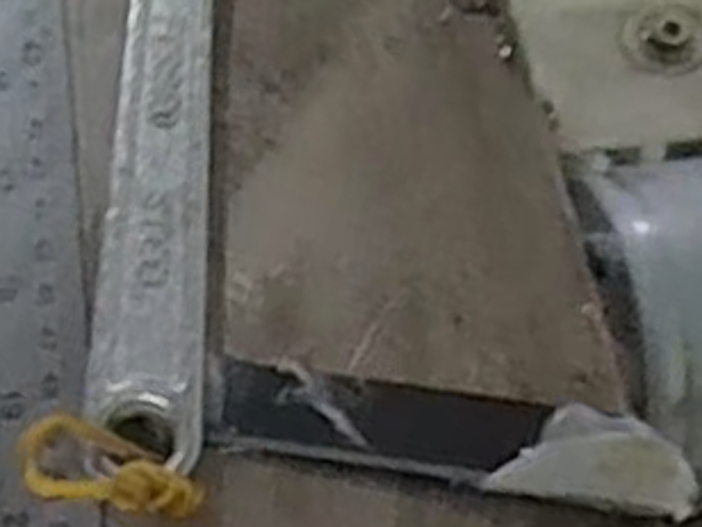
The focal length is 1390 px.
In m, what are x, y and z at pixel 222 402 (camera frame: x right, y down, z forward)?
(-0.025, 0.026, 0.264)

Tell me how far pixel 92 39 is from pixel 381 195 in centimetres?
7.3

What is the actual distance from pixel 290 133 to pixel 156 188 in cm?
3.5

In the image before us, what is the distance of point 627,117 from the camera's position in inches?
13.05

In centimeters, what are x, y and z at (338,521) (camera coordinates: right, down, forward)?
(-0.2, 4.8, 25.9)

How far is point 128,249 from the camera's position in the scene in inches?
10.70

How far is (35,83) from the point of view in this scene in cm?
29.6

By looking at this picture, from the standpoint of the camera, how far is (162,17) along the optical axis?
30.0cm

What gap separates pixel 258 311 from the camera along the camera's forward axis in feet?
0.903

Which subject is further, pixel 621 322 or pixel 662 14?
pixel 662 14

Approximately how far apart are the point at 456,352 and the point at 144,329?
62mm

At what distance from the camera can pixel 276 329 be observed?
10.80 inches

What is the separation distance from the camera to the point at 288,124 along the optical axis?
11.81 inches

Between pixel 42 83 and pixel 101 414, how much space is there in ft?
0.266

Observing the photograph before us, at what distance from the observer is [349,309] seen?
280 mm

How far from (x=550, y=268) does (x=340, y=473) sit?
0.062 m

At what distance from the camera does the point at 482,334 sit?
0.919 feet

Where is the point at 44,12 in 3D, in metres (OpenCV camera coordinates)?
(-0.068, -0.056, 0.305)

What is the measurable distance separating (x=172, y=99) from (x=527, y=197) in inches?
3.04
